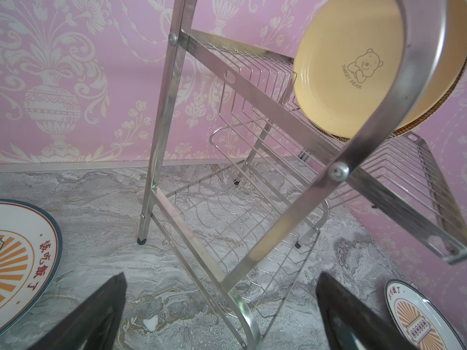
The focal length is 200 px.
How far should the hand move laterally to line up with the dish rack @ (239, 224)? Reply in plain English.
4.7 centimetres to the right, more or less.

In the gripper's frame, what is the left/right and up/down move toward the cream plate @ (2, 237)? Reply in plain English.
Move the gripper 32.7 centimetres to the left and 12.6 centimetres down.

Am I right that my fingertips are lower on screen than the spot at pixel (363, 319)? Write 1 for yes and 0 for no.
0.

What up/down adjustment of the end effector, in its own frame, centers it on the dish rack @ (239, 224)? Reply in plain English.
In the gripper frame, the vertical correction needed to align with the dish rack @ (239, 224) is 24.4 centimetres down.

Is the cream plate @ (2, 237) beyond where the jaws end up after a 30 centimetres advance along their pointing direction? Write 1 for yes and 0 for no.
0

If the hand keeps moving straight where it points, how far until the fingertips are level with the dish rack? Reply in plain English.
The dish rack: 32.3 centimetres.

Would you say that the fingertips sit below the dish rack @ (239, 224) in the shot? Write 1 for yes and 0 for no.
1.

